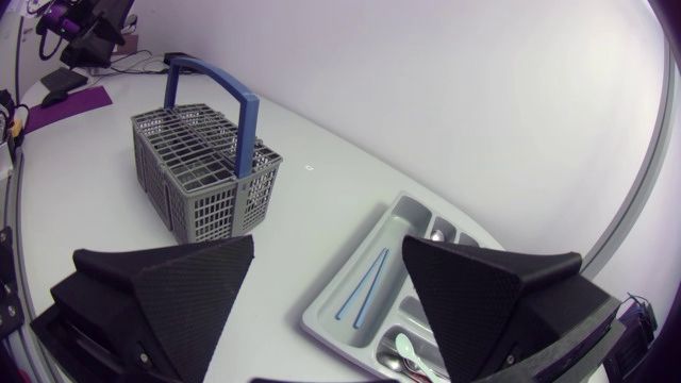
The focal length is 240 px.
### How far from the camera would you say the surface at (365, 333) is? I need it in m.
0.259

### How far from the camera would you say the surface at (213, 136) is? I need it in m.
0.304

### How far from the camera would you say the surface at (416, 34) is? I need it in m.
0.584

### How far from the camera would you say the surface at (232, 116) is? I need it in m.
0.661

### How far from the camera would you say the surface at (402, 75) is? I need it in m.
0.649

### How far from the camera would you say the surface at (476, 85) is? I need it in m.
0.558

